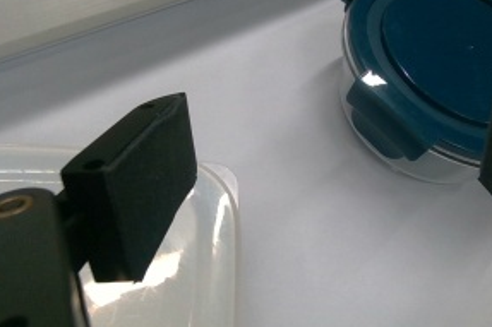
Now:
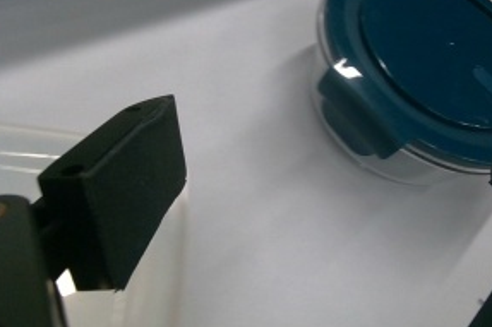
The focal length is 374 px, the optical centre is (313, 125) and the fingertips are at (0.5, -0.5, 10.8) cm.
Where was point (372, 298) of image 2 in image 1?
[411, 294]
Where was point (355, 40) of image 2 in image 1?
[378, 51]
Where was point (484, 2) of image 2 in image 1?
out of view
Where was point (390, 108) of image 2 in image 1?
[415, 113]
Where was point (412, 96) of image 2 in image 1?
[436, 100]
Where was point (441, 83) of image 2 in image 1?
[463, 85]
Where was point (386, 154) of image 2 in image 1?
[415, 156]
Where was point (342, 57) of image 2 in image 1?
[367, 68]
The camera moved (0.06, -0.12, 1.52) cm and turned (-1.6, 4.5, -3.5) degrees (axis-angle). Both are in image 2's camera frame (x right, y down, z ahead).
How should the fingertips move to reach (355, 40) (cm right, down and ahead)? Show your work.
In image 1: (378, 51)
Lens distortion: small
With the camera's turn undone = (378, 51) rotated by (1.6, -4.5, 3.5) degrees = (353, 44)
Disparity in y = 44 − 40 = 4 px, too small to triangulate
Depth by eye ≈ 18.6 cm
Right of the camera = (x − centre x) × depth / focal length = (355 − 313) × 18.6 / 374 = 2.1 cm
Down from the camera = (y − centre y) × depth / focal length = (40 − 125) × 18.6 / 374 = -4.2 cm
From the fingertips = (right, down, depth) − fingertips = (2.1, -4.2, 18.6) − (0.5, -0.5, 10.8) = (1.6, -3.7, 7.8) cm
Between the fingers? no
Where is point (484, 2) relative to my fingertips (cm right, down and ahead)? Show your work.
In image 1: out of view, so can't triangulate
Depth by eye ≈ 24.5 cm
Right of the camera = (x − centre x) × depth / focal length = (484 − 313) × 24.5 / 374 = 11.2 cm
Down from the camera = (y − centre y) × depth / focal length = (2 − 125) × 24.5 / 374 = -8.1 cm
From the fingertips = (right, down, depth) − fingertips = (11.2, -8.1, 24.5) − (0.5, -0.5, 10.8) = (10.7, -7.6, 13.7) cm
Between the fingers? no
